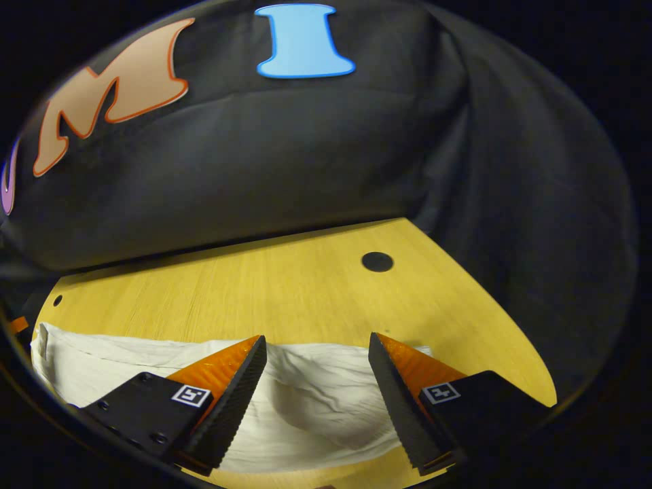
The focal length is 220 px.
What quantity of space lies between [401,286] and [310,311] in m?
0.144

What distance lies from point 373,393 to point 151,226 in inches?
17.92

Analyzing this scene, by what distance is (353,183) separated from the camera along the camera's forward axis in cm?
40.8

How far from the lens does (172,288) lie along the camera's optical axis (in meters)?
0.318

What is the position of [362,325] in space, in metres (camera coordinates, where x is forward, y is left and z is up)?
(0.260, -0.048, -0.117)

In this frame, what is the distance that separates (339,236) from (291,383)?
0.332 metres

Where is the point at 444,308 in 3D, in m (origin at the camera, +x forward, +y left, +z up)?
(0.270, -0.173, -0.102)

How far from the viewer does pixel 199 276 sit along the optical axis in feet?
1.144

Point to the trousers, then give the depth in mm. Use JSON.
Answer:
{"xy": [315, 401], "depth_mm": 161}

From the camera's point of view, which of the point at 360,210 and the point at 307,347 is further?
the point at 360,210

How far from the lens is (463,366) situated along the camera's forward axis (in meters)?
0.182

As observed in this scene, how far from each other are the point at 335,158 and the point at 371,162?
78mm

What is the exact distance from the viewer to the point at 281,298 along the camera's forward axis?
307 millimetres

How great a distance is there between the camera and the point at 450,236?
23.26 inches

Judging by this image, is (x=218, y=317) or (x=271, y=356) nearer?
(x=271, y=356)

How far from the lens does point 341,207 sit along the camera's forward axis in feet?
1.425

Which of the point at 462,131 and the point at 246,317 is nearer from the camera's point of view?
the point at 246,317

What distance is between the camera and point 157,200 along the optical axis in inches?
11.43
